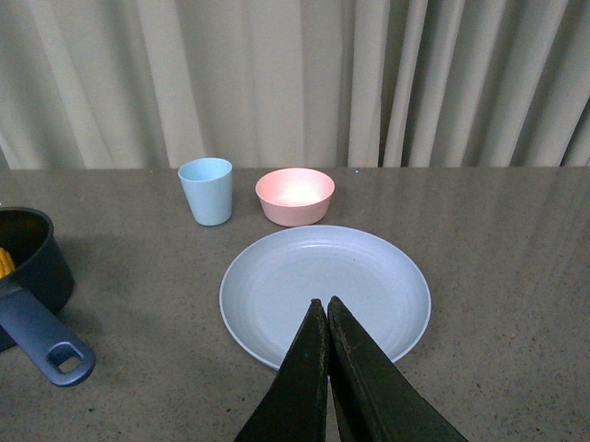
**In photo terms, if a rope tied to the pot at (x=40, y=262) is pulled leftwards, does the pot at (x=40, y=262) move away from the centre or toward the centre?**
away from the centre

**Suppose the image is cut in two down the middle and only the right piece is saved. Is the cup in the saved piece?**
no

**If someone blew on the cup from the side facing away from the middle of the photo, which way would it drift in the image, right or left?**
right

